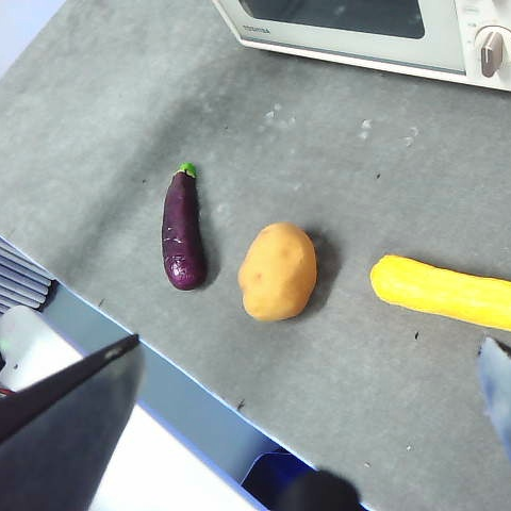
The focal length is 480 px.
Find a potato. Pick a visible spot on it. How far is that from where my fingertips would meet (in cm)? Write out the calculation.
Where the fingertips would meet: at (312, 346), depth ≈ 13.4 cm
Potato: at (279, 270), depth ≈ 39.4 cm
Ahead = object depth - fingertip depth = 39.4 - 13.4 = 26.0 cm
Right of the fingertips ≈ -2.8 cm
Down from the fingertips ≈ -1.2 cm
Total distance = √(ahead² + right² + down²) = √(26.0² + (-2.8)² + (-1.2)²) = 26.2 cm
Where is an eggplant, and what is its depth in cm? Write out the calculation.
Pixel: (181, 231)
Edges: (162, 229), (199, 225)
Apparent span = √((199 - 162)² + (229 - 225)²) = 37 px
True span ≈ 3.8 cm
Distance from the camera = focal length · true span / apparent span = 480 · 3.8 / 37 = 49.3 cm
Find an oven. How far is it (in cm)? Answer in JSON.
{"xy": [411, 32], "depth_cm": 42.2}
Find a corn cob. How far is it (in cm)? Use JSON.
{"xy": [460, 293], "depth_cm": 35.1}
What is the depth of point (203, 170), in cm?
55.8
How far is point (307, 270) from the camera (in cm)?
40.7
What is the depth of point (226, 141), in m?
0.566
